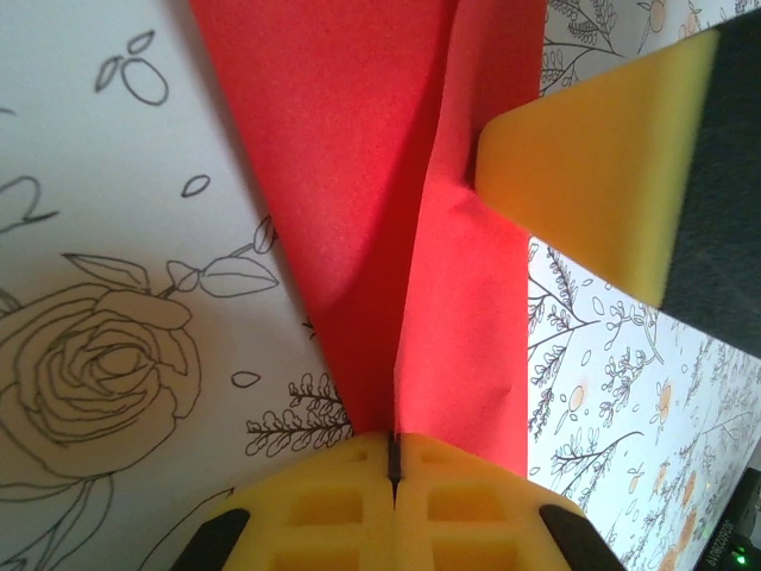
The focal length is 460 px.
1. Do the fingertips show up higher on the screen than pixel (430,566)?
yes
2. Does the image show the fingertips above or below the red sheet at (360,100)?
below
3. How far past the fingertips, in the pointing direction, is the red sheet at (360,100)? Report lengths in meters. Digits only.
0.010
